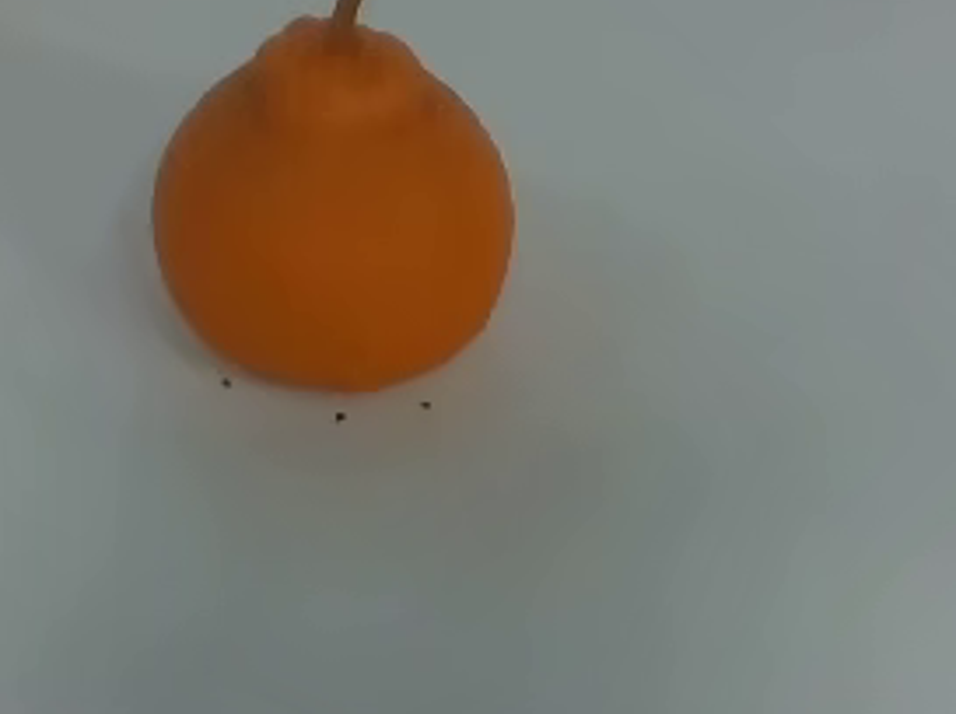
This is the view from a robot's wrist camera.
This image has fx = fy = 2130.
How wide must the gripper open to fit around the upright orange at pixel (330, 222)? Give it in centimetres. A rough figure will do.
8 cm

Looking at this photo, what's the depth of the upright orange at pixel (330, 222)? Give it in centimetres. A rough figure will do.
45 cm

